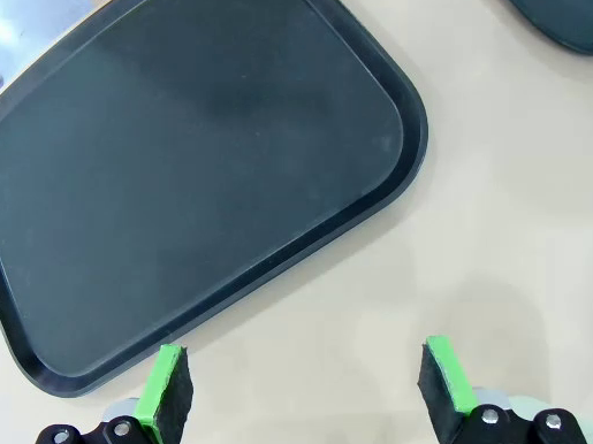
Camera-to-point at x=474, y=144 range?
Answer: about 0.254 metres
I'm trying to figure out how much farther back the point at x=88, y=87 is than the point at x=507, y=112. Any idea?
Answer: about 0.041 metres
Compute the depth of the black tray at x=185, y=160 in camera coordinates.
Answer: about 0.274 metres
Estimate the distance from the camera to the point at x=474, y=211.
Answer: about 0.248 metres
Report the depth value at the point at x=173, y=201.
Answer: about 0.270 metres
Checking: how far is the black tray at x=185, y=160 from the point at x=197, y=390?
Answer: about 0.153 metres
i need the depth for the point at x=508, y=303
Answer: about 0.236 metres
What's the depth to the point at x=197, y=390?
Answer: about 0.252 metres
